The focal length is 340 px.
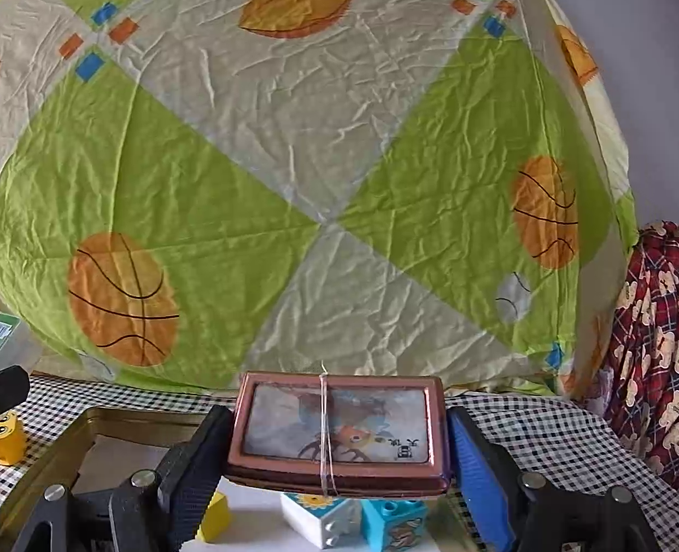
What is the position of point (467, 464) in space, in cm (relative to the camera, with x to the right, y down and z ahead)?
(3.8, 5.3, 8.1)

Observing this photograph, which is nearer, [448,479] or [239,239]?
[448,479]

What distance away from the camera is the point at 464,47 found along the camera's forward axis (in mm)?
369

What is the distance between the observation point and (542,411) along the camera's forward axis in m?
0.34

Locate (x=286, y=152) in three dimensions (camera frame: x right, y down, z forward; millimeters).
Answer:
(-56, -135, 348)

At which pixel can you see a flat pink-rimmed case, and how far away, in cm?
(335, 430), 9.8 cm

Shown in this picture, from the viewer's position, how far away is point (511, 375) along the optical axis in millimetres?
418

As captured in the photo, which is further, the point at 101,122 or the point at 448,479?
the point at 101,122

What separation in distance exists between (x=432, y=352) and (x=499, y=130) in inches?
12.22

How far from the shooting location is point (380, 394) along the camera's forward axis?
10.8 centimetres

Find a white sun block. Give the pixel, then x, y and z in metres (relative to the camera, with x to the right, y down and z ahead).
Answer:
(320, 522), at (-0.011, 0.147, 0.163)

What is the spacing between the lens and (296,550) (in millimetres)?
164

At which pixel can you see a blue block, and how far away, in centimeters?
(396, 527), 15.7 centimeters

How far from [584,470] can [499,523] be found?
0.31m

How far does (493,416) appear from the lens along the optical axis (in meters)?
0.34

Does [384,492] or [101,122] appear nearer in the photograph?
[384,492]

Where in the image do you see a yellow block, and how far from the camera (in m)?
(215, 516), 0.169 m

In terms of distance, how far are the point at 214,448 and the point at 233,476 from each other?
1.3cm

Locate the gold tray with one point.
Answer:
[34, 493]

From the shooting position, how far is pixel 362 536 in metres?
0.18

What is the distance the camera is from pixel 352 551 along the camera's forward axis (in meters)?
0.16

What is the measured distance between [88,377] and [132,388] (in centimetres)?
7.8
